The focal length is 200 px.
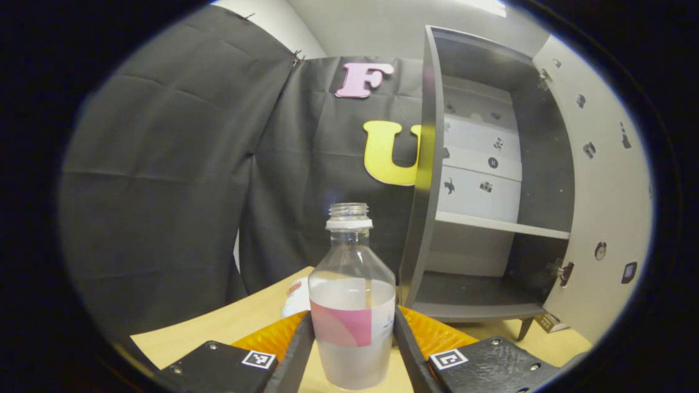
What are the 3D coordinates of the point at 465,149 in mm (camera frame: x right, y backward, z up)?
(404, -606, 197)

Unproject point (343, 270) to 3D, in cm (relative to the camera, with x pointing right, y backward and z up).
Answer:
(-0.3, -10.8, -4.8)

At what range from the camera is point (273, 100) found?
1.080 metres

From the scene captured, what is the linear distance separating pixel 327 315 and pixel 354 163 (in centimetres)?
88.4

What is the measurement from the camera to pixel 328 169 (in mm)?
967

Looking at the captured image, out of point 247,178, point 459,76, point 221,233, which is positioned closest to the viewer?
point 459,76

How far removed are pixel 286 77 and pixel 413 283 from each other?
4.946ft

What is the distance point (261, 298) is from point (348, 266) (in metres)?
0.551

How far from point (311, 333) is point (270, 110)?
1.300 metres

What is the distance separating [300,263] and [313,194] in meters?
0.418

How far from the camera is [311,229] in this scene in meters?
0.966

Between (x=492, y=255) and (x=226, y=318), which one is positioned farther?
(x=492, y=255)

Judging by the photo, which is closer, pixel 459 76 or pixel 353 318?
pixel 353 318

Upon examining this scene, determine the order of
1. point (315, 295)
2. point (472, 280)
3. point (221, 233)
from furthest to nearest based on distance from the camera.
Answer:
point (221, 233), point (472, 280), point (315, 295)

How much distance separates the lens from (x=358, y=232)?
0.117m

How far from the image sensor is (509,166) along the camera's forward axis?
21.89 inches

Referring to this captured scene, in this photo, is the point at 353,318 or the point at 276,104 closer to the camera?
the point at 353,318

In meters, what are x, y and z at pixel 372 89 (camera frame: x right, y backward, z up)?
(0.126, -1.016, 0.712)

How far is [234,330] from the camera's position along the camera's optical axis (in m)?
0.296

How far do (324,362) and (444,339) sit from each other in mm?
97

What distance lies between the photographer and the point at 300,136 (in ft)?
3.302

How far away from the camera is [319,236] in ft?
3.140

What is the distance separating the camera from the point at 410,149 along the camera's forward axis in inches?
35.22
